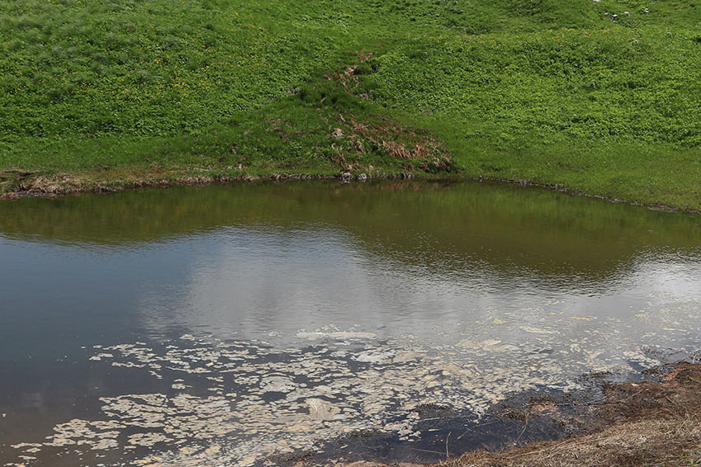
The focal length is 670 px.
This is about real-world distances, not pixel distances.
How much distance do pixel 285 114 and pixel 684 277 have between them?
27.2 m

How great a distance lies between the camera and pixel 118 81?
4337 cm

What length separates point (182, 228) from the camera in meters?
28.9

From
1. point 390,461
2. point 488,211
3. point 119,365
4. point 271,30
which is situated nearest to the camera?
point 390,461

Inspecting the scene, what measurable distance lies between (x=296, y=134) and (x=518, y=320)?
25.4 metres

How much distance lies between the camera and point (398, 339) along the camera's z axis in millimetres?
18346

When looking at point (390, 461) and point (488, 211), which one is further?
point (488, 211)

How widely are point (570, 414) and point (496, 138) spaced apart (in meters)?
30.7

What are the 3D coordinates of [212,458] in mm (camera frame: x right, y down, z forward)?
(-2468, 4087, 13106)

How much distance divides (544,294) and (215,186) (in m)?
20.9

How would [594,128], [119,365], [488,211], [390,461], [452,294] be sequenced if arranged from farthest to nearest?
[594,128] > [488,211] > [452,294] > [119,365] > [390,461]

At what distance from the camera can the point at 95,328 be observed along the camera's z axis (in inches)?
741

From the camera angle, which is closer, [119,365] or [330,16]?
[119,365]

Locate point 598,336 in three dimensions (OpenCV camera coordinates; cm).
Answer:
(704, 290, 1864)

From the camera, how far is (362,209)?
32.7 metres

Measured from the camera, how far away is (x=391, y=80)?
48.0m

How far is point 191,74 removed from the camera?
45181mm

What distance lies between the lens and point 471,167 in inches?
1604

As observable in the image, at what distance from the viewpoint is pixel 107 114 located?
4100 centimetres

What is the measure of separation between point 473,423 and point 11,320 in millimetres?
12644

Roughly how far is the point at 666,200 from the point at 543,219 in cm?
851

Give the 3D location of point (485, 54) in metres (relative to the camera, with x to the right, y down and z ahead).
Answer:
(10.65, -14.06, 50.86)

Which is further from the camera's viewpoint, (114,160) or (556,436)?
(114,160)
